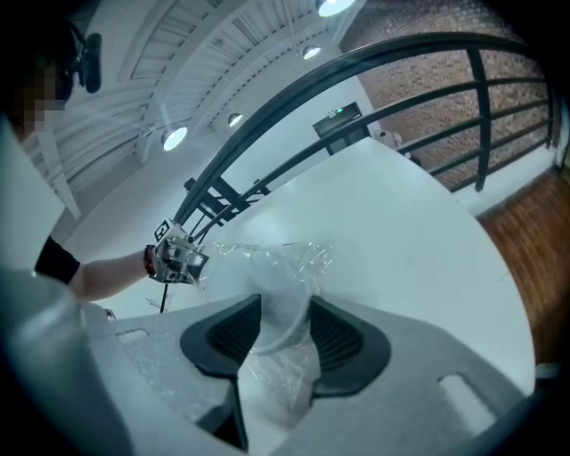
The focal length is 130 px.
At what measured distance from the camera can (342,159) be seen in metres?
0.255

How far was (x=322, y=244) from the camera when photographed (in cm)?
16.6

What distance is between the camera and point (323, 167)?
28.3 centimetres

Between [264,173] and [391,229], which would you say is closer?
[391,229]

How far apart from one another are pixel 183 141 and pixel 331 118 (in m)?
5.398

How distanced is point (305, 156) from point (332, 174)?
0.309m

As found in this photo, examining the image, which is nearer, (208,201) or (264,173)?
(208,201)

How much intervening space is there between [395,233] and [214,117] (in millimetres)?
6563

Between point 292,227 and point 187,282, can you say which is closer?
point 292,227

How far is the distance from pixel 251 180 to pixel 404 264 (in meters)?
6.463

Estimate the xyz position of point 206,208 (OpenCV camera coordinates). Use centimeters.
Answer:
(-140.9, -35.0, 214.1)

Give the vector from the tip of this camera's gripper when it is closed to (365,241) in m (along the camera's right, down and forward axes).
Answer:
(0.091, -0.039, 0.024)

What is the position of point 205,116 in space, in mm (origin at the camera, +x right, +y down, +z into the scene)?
(-2567, -3555, 3119)

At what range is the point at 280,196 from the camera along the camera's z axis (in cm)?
33.2

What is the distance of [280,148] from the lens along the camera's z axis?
5.110 metres

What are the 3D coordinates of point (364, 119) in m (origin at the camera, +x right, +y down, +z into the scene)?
(0.275, -0.385, 0.358)

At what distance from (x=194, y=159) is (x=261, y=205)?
4.536 meters

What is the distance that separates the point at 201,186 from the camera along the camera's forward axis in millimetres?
636

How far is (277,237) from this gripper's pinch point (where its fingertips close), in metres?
0.136

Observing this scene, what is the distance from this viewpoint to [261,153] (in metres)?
5.185

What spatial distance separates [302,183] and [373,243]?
21.9cm

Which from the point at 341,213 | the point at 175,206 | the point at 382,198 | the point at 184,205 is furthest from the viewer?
the point at 175,206

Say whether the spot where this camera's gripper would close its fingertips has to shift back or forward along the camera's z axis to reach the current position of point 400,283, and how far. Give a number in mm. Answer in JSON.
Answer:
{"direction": "back", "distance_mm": 21}

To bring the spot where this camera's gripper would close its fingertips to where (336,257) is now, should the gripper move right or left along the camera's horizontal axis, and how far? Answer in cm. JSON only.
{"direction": "right", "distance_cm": 6.2}

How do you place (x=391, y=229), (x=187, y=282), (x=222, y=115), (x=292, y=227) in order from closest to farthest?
(x=391, y=229), (x=292, y=227), (x=187, y=282), (x=222, y=115)

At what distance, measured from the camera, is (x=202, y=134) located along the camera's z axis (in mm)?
3852

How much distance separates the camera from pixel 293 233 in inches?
8.52
